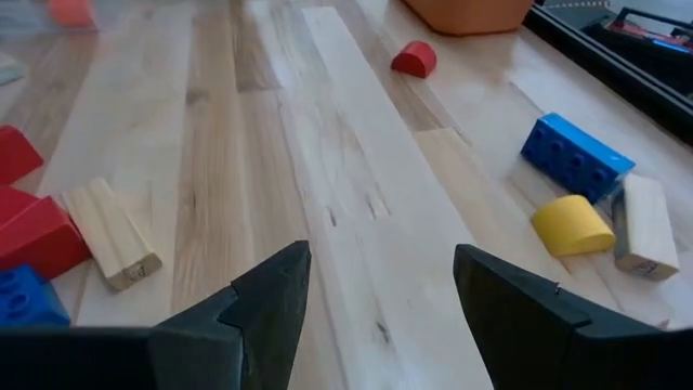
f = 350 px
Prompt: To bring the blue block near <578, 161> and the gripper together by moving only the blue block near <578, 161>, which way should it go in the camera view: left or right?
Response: left

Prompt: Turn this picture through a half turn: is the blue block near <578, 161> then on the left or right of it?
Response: left

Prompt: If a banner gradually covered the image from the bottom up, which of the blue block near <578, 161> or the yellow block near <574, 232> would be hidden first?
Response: the yellow block

